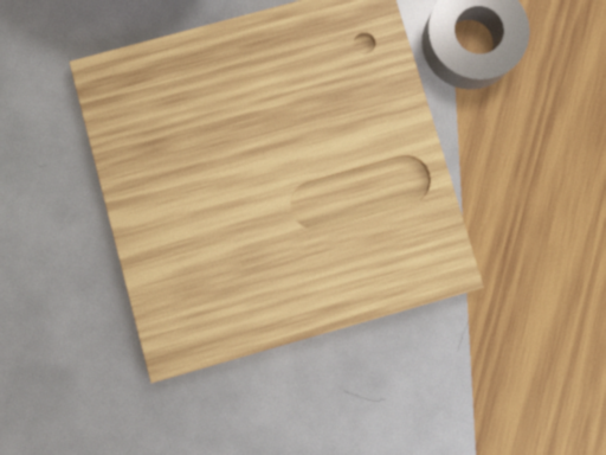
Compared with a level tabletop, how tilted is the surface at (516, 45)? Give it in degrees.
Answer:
0
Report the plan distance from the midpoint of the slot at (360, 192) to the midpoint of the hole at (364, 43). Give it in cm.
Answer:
10
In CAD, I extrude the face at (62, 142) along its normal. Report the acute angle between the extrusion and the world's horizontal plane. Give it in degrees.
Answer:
90
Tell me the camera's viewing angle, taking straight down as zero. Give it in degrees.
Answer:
4
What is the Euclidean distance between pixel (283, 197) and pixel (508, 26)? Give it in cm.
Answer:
18
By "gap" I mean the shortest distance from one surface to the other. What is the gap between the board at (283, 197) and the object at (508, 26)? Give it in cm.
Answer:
1
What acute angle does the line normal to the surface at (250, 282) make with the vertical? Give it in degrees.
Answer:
0
